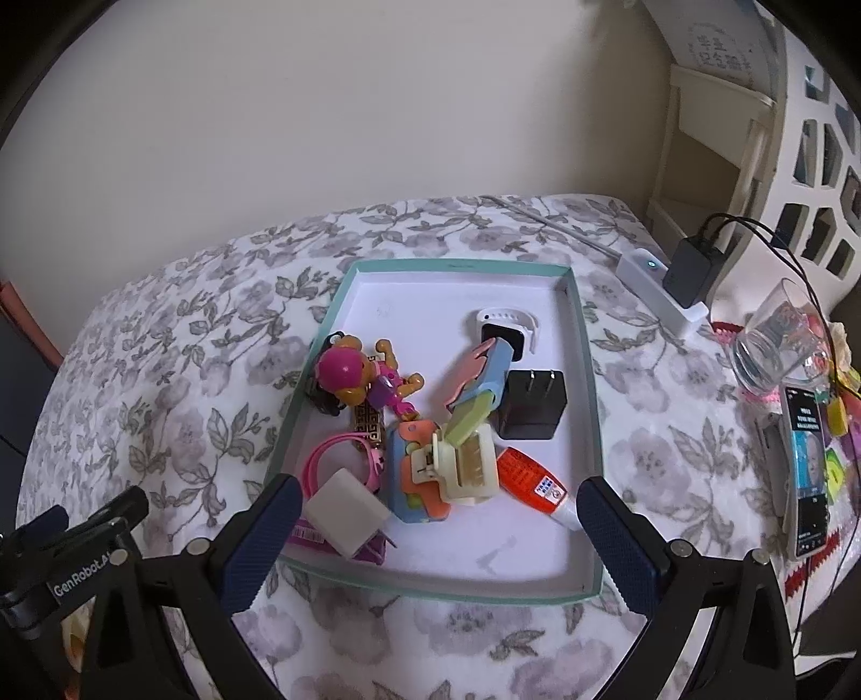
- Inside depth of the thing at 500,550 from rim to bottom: 2cm
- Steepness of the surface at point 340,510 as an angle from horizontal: 12°
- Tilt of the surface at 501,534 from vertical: 90°
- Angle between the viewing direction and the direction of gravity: 39°
